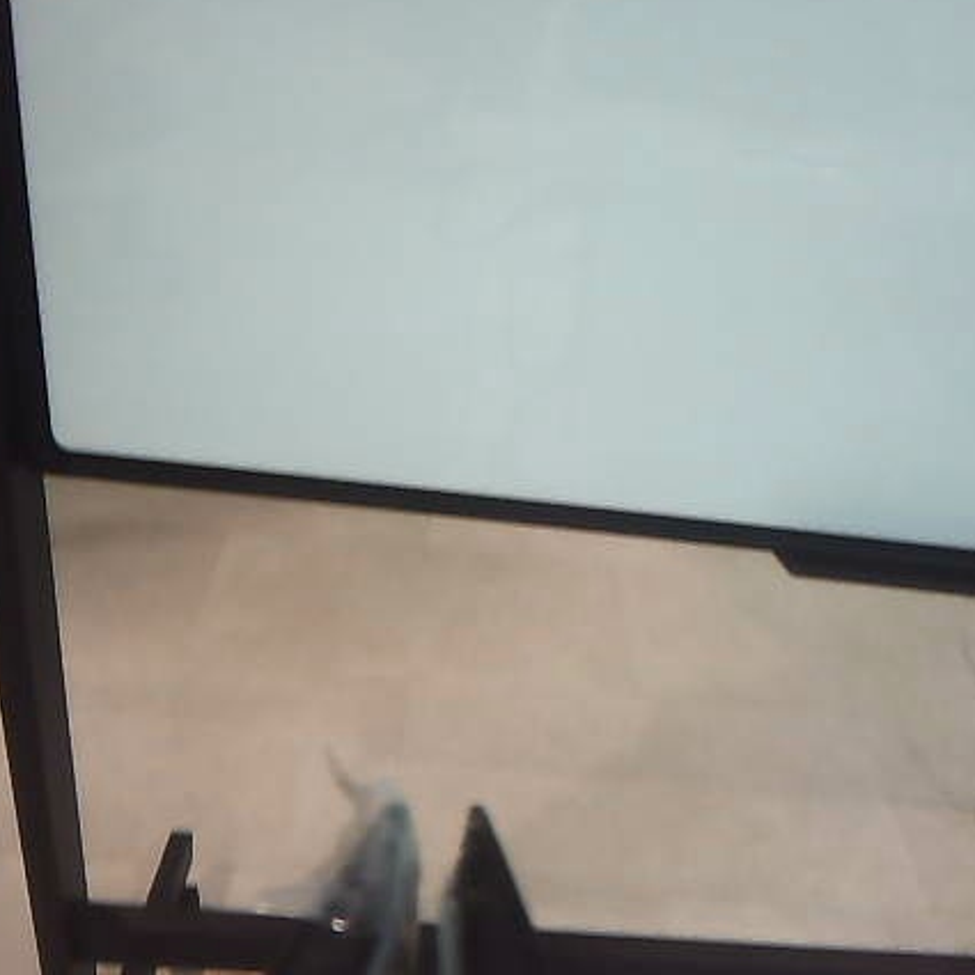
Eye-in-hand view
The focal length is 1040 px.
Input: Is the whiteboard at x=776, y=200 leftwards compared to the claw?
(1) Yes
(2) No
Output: (2) No
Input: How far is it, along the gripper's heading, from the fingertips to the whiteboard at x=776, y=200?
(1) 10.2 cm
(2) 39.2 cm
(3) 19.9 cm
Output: (2) 39.2 cm
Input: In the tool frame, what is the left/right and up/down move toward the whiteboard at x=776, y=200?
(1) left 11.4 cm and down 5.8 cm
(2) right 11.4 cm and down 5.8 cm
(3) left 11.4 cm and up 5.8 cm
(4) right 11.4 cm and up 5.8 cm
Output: (2) right 11.4 cm and down 5.8 cm
